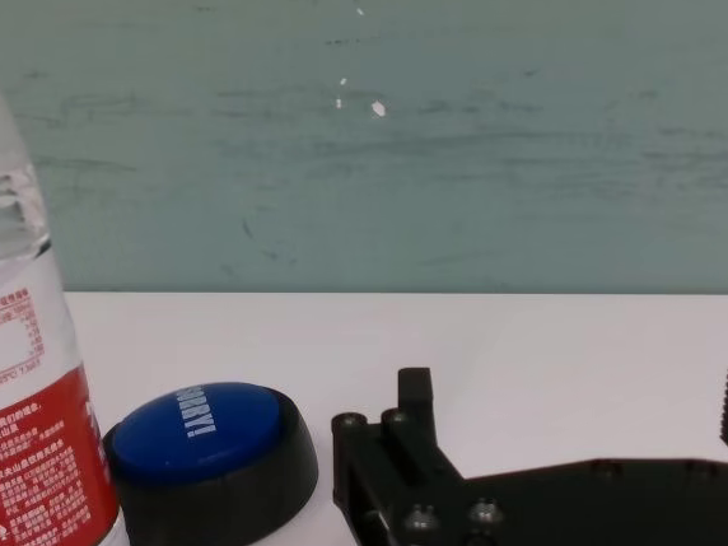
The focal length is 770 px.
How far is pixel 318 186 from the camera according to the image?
1.687ft

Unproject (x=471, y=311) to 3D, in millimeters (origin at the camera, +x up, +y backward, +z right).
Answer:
(-24, -476, 67)

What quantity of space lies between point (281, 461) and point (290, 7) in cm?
30.0

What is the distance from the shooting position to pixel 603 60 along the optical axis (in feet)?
1.421

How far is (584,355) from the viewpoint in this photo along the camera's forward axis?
15.78 inches

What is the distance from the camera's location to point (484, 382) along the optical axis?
0.386 m

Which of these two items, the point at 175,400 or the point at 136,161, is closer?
the point at 175,400

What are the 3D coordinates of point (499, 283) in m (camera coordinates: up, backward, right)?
(-0.007, -0.499, 0.088)

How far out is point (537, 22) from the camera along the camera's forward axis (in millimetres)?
437

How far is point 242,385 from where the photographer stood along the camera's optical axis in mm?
331

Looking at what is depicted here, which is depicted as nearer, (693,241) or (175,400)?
(175,400)

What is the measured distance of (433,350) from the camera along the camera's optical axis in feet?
1.402

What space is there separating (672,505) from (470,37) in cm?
38.5

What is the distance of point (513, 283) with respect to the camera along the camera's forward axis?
19.50 inches

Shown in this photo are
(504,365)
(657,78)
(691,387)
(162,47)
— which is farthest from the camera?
(162,47)

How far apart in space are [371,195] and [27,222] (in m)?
0.309

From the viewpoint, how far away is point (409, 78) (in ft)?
1.544

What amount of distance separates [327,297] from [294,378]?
120 mm

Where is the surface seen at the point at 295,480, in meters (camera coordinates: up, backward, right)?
(-0.080, -0.299, -0.026)

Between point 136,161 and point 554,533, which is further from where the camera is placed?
point 136,161

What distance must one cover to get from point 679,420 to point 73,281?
1.493 feet

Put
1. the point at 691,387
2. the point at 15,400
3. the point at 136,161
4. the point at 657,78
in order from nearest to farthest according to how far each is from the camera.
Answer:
the point at 15,400, the point at 691,387, the point at 657,78, the point at 136,161

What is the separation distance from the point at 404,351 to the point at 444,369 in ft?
0.111
